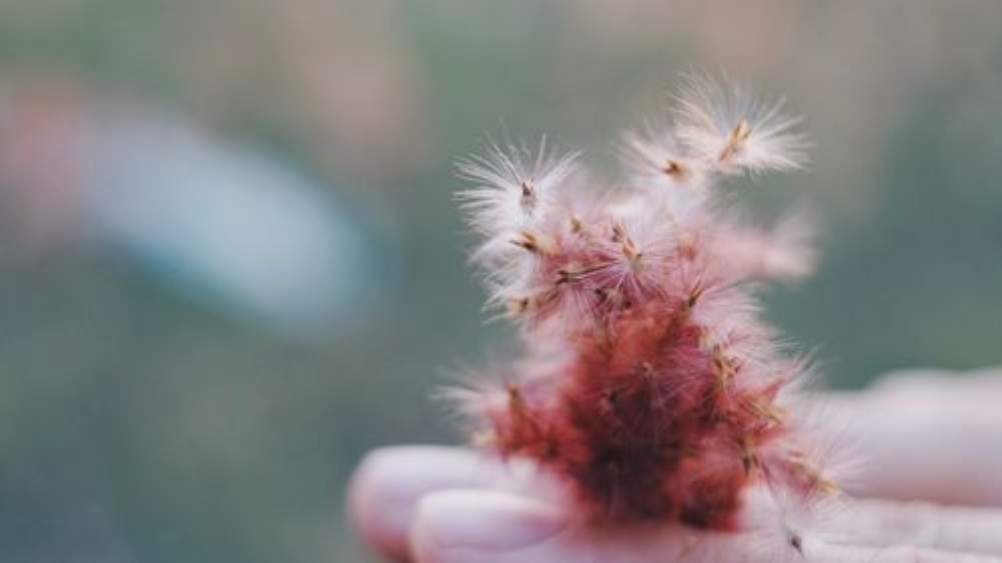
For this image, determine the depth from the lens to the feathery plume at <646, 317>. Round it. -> 23 centimeters
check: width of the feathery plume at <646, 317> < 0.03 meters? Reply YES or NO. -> NO
